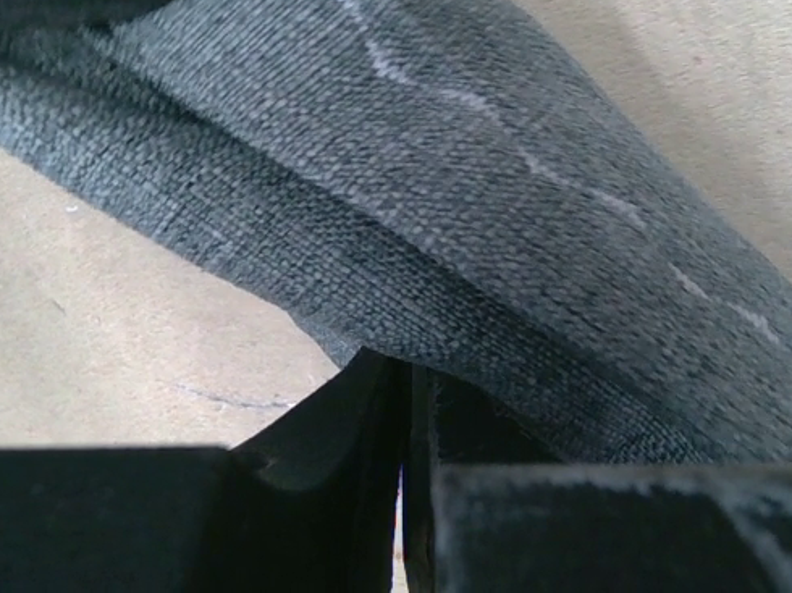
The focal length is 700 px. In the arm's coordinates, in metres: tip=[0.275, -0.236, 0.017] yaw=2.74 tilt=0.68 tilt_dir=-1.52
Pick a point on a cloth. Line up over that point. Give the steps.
Cloth: at (335, 125)
Going straight down, the gripper lands at: (428, 317)
Offset right in the picture ≈ 0.010 m, after correcting for the viewing angle (in raw pixels, the point is left of the landing spot)
Offset up in the picture ≈ 0.049 m
Picture right, in the arm's axes = (cos(yaw), sin(yaw)) = (cos(2.74), sin(2.74)) = (-0.920, 0.391)
Picture up, in the arm's axes = (-sin(yaw), cos(yaw)) = (-0.391, -0.920)
Move = offset right × picture right + offset up × picture up = 0.010 × (-0.920, 0.391) + 0.049 × (-0.391, -0.920) = (-0.028, -0.041) m
Goal = tip + move = (0.275, -0.236) + (-0.028, -0.041) = (0.247, -0.277) m
Distance to move = √((-0.028)² + (-0.041)²) = 0.050 m
Lined up before moving (within 0.02 m)? 0.050 ≥ 0.02, so no
